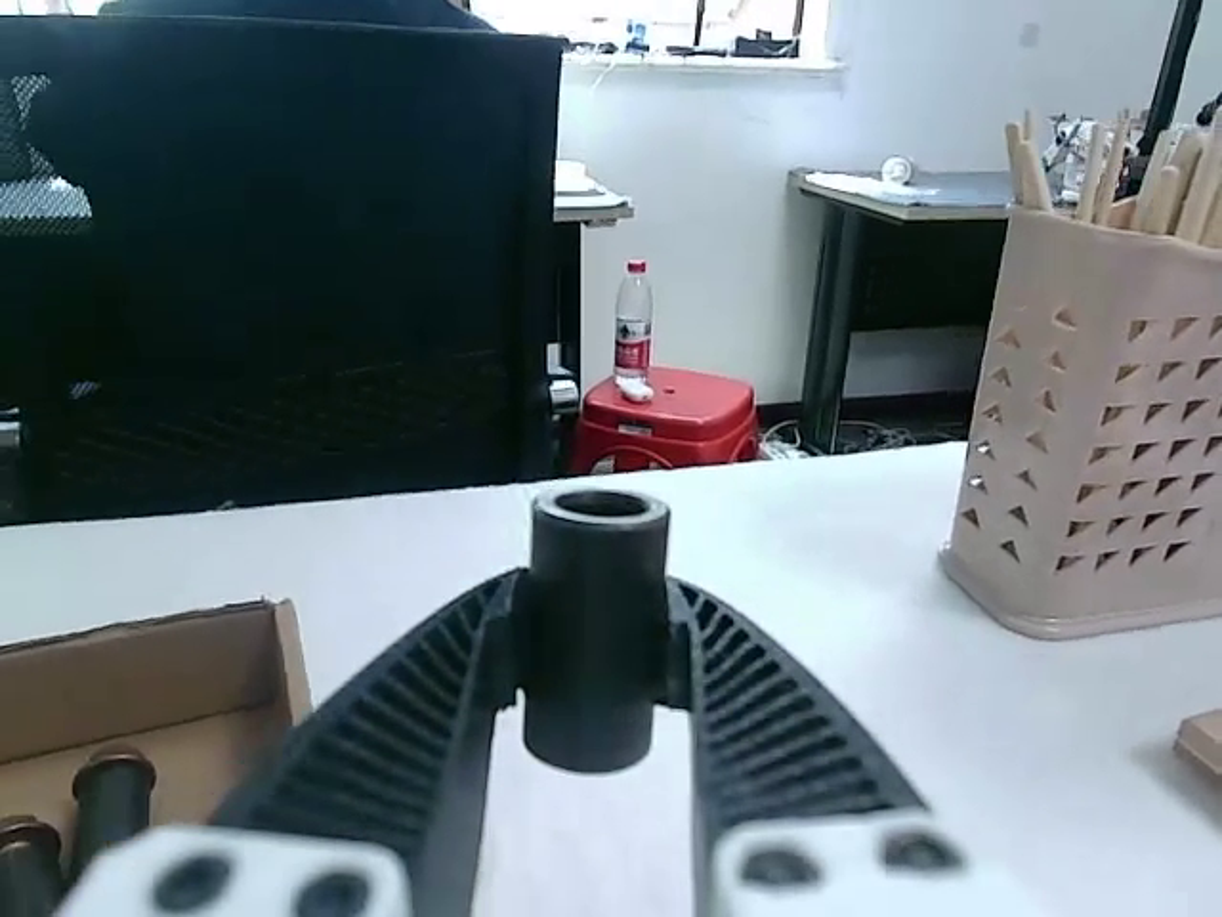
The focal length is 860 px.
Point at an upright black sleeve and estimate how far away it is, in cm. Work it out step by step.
Position in the image: (596, 677)
Edge pixels: (595, 490), (595, 772)
Apparent size = 772 - 490 = 282 px
Actual size ≈ 4.0 cm
Depth = focal length * actual size / apparent size = 860 * 4.0 / 282 = 12.2 cm
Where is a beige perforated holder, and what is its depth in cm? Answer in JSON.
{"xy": [1108, 461], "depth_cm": 30.0}
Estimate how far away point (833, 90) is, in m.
1.69
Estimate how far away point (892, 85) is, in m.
1.70
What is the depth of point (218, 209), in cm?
63.3
